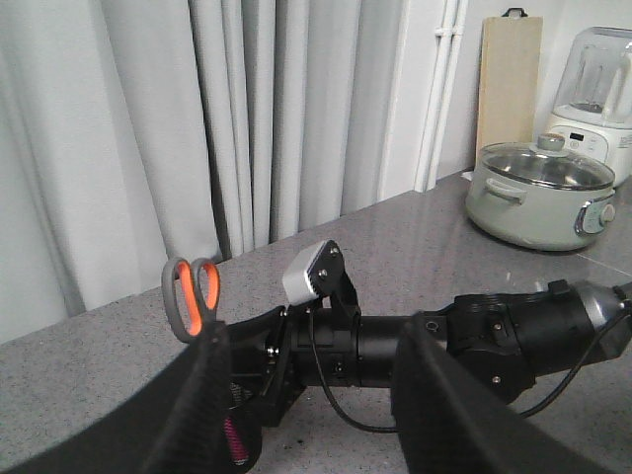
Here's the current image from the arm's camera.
The point at 488,420 closer than the point at 394,141? Yes or no? Answer: Yes
Find the real distance, not the image one, between the point at 382,394 and the point at 488,420. [centimetres] Number only. Answer: 52
Where along the depth axis is the point at 526,310, counting from the camera? [centimetres] Number only. Answer: 35
Which one is more distant from the lens: the point at 195,450 or the point at 542,57? Answer: point at 542,57
